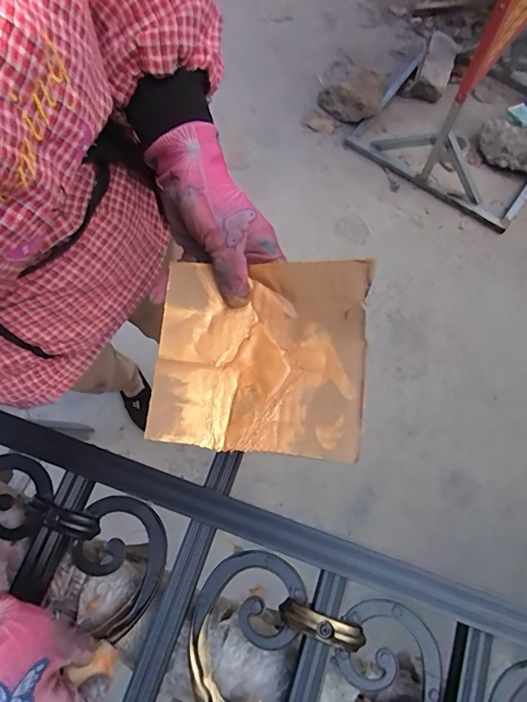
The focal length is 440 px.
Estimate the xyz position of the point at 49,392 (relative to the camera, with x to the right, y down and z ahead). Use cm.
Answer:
(-23.0, 4.5, 46.8)

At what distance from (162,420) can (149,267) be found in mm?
189

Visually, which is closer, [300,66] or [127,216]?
[127,216]

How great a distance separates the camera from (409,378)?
1243mm

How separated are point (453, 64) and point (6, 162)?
164.9cm

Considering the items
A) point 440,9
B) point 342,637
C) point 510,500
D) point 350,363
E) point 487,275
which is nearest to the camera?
point 350,363

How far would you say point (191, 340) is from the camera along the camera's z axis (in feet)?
1.084

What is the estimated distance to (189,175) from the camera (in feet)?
0.992

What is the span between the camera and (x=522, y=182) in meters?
1.366

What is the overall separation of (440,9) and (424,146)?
605 millimetres

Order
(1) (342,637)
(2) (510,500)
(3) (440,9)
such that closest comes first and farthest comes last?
(1) (342,637) < (2) (510,500) < (3) (440,9)

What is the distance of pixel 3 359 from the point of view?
385mm

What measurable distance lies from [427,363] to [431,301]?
18.5 cm

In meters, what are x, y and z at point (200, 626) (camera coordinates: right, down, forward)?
(-0.057, 0.251, 0.397)

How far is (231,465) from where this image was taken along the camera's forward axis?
0.440m

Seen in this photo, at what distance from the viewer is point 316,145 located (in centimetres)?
139.3

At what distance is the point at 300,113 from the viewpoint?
1446mm

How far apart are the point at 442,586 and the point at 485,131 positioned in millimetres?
1409

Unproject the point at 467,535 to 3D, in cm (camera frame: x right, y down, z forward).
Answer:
(51.4, 46.6, 110.0)

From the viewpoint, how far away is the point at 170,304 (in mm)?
332

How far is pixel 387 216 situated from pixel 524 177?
0.450 m

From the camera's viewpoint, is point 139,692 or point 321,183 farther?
point 321,183

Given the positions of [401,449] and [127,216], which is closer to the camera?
[127,216]
